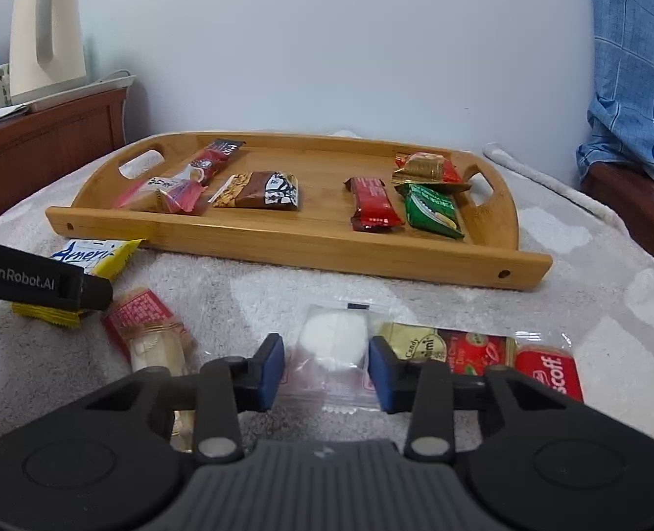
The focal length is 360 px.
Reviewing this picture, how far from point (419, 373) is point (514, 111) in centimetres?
66.9

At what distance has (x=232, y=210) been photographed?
0.901 feet

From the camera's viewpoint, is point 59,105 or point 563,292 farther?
point 59,105

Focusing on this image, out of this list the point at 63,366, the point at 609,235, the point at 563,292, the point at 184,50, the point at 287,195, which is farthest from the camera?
the point at 184,50

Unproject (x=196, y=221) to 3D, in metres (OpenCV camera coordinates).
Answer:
(-0.083, -0.027, 0.221)

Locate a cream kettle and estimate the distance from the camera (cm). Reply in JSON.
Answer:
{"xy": [48, 36], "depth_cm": 36.4}

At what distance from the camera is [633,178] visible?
0.445 metres

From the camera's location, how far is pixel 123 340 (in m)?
0.162

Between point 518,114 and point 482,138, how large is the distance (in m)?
0.090

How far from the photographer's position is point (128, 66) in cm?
64.9

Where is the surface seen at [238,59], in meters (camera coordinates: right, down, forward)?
(-0.174, -0.404, 0.622)

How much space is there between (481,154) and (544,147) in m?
0.162

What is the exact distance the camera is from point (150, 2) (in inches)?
22.13

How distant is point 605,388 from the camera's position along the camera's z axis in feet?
0.493

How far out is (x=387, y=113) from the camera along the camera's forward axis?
63.9 centimetres

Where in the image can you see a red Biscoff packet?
(548,376)

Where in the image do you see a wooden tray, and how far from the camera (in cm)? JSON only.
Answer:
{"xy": [281, 246], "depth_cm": 22.0}

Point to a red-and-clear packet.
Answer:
[138, 309]

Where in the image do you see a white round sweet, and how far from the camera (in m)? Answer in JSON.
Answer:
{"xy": [332, 339], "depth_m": 0.148}

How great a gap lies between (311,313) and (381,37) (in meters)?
0.580

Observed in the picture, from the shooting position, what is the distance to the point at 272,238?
0.713ft

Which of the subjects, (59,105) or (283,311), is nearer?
(283,311)
